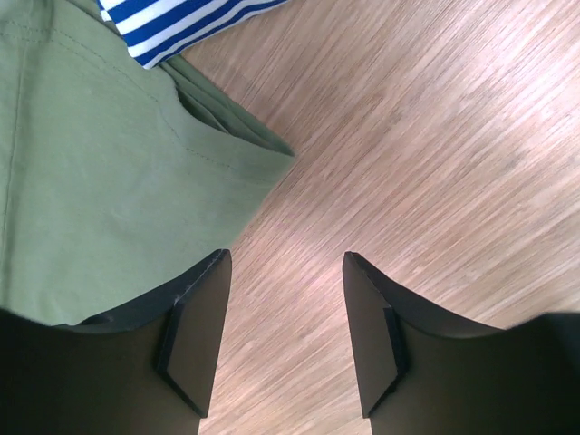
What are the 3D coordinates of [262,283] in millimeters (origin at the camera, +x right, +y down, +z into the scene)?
(-18, 41, 219)

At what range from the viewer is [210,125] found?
185mm

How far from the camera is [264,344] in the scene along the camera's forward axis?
0.239 metres

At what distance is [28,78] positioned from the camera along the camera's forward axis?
0.206 m

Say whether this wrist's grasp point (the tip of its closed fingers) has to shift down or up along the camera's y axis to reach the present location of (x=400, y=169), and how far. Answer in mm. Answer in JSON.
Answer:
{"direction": "up", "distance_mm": 41}

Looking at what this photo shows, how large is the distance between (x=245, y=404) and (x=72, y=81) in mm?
247

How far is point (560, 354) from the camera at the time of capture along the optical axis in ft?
0.113

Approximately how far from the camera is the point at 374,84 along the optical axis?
158mm

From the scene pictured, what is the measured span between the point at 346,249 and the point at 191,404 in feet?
0.393

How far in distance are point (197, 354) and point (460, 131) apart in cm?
14.0

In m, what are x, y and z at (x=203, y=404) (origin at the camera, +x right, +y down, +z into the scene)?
(-0.027, 0.057, 0.107)

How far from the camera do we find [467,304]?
188mm

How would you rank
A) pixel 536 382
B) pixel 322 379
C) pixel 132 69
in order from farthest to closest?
pixel 322 379 → pixel 132 69 → pixel 536 382

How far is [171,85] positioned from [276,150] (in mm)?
64

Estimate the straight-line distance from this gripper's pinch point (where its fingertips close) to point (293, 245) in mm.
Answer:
53

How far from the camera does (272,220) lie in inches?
7.86

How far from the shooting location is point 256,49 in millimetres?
166

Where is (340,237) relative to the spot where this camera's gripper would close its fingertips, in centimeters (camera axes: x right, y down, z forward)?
(2.9, -0.7, 4.4)

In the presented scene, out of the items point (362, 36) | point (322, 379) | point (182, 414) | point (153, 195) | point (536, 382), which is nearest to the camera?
point (536, 382)

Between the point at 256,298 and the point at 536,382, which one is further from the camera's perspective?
the point at 256,298

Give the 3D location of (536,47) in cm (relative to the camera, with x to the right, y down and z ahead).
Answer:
(9.6, -6.6, 13.8)

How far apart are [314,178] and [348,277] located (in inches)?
2.54

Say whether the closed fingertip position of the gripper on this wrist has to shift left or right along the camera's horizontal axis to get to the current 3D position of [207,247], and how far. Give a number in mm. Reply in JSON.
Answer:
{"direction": "left", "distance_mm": 48}

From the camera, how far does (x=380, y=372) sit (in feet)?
0.287

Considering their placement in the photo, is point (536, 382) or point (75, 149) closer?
point (536, 382)

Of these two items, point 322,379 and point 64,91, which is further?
point 322,379

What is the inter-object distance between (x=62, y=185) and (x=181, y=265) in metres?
0.094
